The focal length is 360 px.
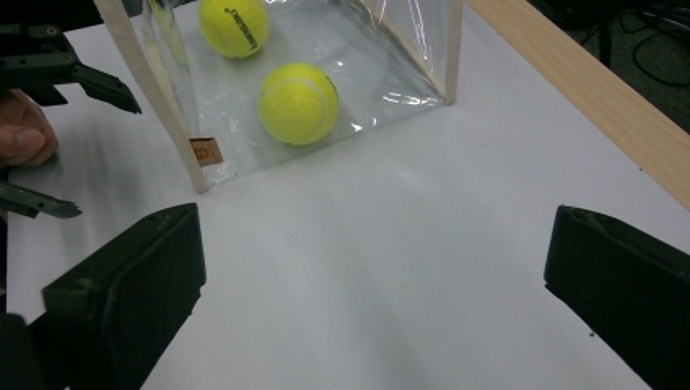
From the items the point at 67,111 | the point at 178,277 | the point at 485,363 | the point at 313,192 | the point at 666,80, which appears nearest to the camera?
the point at 178,277

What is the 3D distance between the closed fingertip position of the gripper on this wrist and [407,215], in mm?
175

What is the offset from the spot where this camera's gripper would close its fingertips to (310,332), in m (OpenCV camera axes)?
(-0.032, 0.086, 0.126)

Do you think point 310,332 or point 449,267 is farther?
point 449,267

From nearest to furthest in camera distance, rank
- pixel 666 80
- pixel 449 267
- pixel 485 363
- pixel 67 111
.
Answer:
pixel 485 363, pixel 449 267, pixel 67 111, pixel 666 80

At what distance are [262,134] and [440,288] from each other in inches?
7.92

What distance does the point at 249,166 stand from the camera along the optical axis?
1.001 ft

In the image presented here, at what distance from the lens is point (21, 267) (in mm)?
262

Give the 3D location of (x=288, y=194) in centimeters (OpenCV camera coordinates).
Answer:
(-4.6, 0.0, 29.2)

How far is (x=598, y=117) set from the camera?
0.36 m

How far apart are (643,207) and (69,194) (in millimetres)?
471

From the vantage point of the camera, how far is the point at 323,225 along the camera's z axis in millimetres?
278

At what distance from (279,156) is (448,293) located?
0.581ft

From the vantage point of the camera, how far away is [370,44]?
0.39 m

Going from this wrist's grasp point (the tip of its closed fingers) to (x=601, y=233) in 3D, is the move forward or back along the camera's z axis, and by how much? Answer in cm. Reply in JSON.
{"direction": "back", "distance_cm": 3.9}

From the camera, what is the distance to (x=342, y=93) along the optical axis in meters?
0.35

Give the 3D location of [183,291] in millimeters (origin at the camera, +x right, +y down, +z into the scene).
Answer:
(-35, 21, 76)

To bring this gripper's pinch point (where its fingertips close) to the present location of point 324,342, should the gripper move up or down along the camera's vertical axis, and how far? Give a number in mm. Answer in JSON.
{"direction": "down", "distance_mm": 92}

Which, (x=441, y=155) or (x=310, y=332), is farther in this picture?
(x=441, y=155)

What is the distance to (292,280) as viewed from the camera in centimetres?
25.6

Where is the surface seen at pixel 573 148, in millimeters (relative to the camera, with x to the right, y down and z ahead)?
(204, -41, 313)

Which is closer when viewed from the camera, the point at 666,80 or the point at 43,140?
the point at 43,140

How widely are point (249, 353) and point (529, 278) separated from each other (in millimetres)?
202

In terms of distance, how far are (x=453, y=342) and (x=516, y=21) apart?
0.40 meters

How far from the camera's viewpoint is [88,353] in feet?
0.18

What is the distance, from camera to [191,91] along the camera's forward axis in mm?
346
